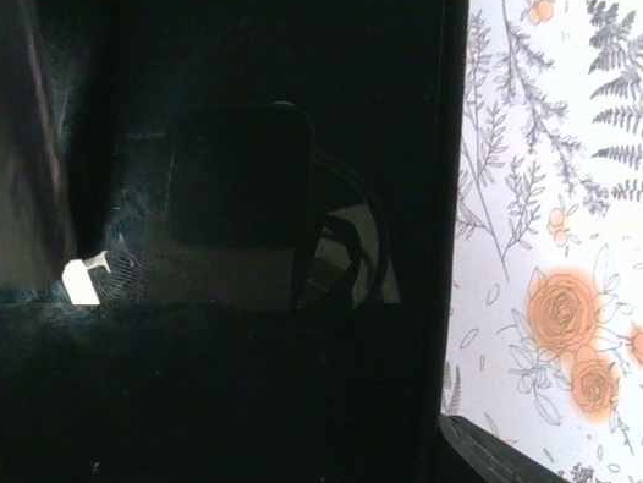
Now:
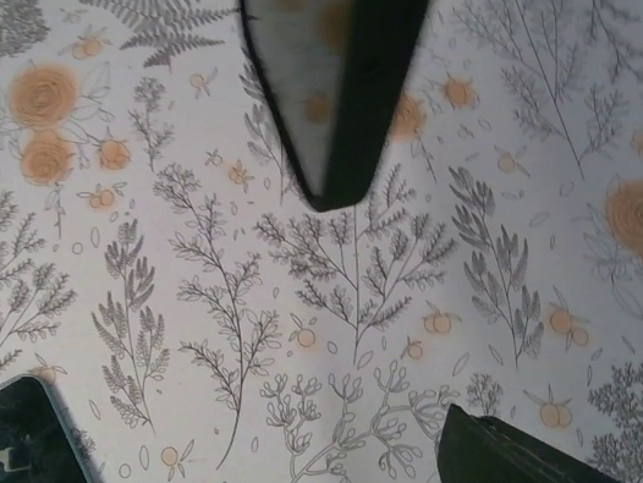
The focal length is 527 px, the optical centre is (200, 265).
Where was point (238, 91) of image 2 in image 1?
hidden
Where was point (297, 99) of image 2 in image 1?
moved
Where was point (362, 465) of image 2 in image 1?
out of view
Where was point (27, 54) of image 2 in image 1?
out of view
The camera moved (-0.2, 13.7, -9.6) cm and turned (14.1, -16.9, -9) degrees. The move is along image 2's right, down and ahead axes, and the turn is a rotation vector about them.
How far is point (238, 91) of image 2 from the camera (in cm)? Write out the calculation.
In image 1: hidden, so can't triangulate
Depth: about 30.3 cm
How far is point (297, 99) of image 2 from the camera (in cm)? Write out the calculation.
In image 1: it moved, so can't triangulate
Depth: about 10.3 cm
